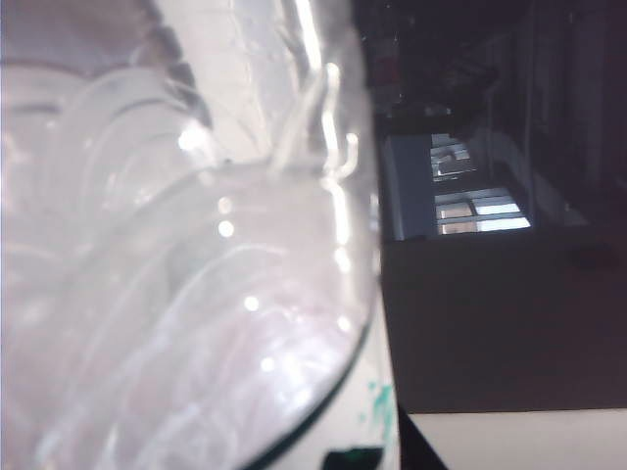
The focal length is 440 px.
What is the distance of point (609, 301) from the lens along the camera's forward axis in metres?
0.59

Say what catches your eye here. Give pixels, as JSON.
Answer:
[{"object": "clear ribbed bottle", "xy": [187, 273]}]

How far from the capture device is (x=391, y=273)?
0.62 meters
